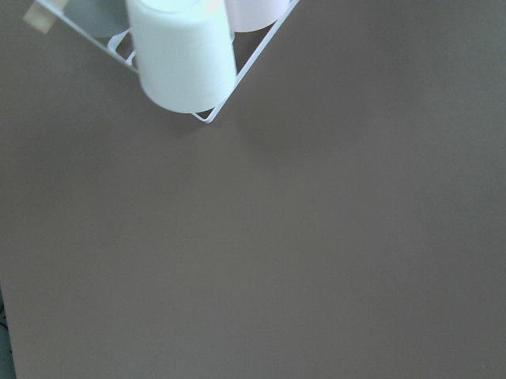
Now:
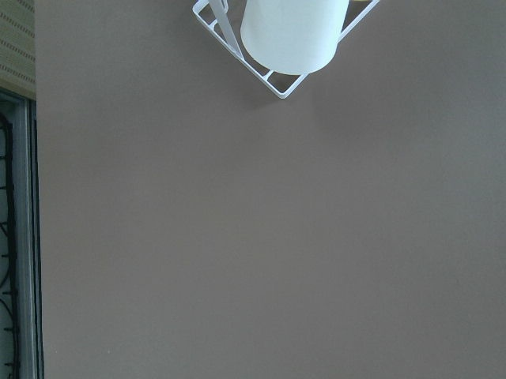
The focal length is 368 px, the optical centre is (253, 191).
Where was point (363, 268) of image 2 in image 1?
[249, 309]
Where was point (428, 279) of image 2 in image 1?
[308, 307]
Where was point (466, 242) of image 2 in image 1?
[334, 267]
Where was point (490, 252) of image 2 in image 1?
[357, 272]
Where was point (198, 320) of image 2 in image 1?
out of view
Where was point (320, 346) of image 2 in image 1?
out of view
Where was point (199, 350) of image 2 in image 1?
out of view
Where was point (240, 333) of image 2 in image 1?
out of view
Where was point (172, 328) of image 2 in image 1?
out of view
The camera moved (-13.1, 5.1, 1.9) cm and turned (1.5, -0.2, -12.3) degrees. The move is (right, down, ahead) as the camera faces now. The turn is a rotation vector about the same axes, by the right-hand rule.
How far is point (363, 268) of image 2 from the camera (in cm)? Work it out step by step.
Match in image 1: (249, 309)
Lens distortion: small
Without the rotation = (249, 309) rotated by (-1.5, 0.2, 12.3) degrees = (224, 316)
Disparity in x = 224 - 363 = -139 px
Pixels from centre = 224 - 253 = -29 px
Depth = (focal length · move right - pixels from centre · move ahead) / disparity = (368 · (-13.1) - (-29) · 1.9) / (-139) = (-4820.8 - (-55.1)) / (-139) = -4765.7 / (-139) = 34.3 cm
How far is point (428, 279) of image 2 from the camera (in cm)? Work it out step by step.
Match in image 1: (308, 307)
Lens distortion: small
Without the rotation = (308, 307) rotated by (-1.5, 0.2, 12.3) degrees = (283, 327)
Disparity in x = 283 - 428 = -145 px
Pixels from centre = 283 - 253 = 30 px
Depth = (focal length · move right - pixels from centre · move ahead) / disparity = (368 · (-13.1) - 30 · 1.9) / (-145) = (-4820.8 - 57) / (-145) = -4877.8 / (-145) = 33.6 cm
